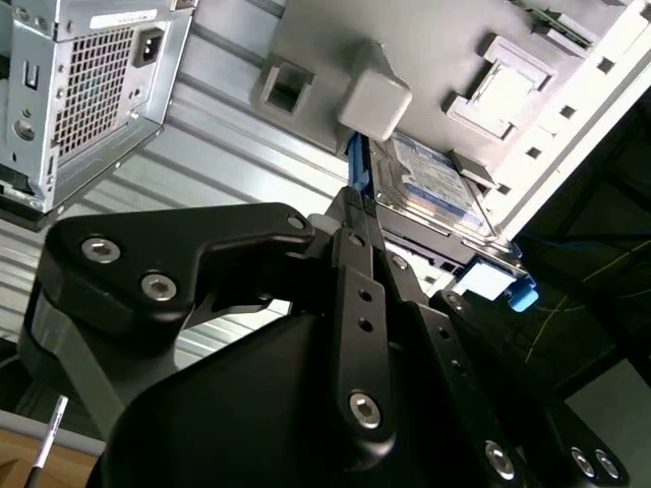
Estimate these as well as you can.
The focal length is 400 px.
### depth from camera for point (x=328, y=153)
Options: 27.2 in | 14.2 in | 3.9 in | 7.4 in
14.2 in

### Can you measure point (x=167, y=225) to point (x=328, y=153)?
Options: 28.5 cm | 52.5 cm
28.5 cm

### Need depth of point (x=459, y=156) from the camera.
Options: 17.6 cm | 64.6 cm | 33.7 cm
33.7 cm

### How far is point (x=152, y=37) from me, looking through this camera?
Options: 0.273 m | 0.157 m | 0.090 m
0.273 m

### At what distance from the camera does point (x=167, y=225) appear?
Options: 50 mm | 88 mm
88 mm

